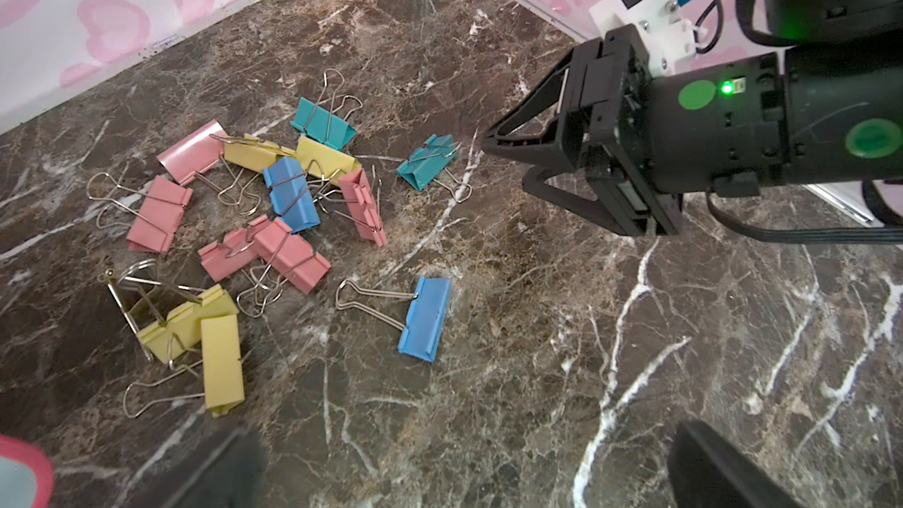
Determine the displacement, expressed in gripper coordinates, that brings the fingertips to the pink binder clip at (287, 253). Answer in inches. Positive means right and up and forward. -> (-4.7, -3.0, 7.2)
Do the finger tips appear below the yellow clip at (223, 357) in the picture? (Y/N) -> Y
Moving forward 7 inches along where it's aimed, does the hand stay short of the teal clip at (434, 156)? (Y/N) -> Y
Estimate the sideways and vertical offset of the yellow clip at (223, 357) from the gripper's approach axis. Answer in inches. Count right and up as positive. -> (-5.7, -4.4)
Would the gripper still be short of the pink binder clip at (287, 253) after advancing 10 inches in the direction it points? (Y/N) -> N
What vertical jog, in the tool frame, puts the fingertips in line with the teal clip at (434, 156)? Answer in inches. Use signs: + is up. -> -1.9
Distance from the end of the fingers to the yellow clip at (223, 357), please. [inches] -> 8.8
